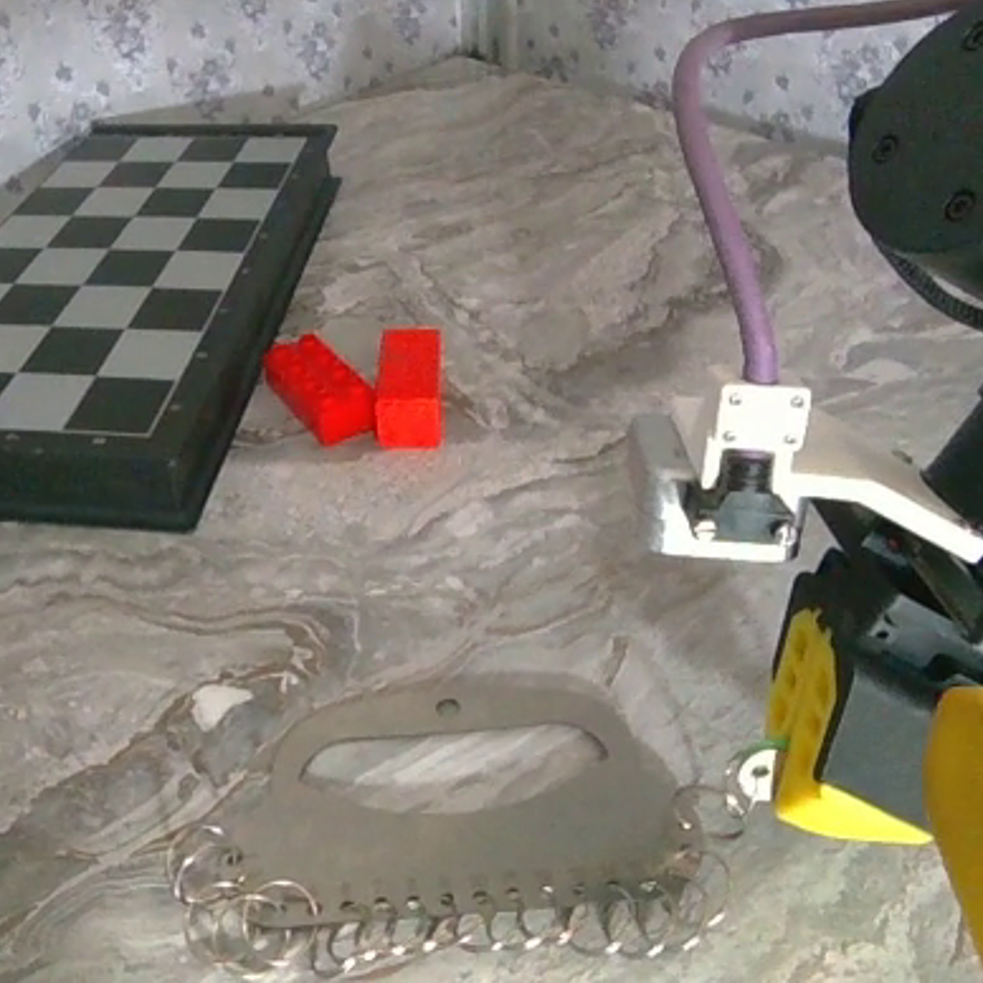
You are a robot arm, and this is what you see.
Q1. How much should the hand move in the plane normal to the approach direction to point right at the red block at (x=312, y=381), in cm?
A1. 5.2 left and 14.0 down

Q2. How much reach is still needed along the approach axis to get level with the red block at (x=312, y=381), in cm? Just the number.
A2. 36.8

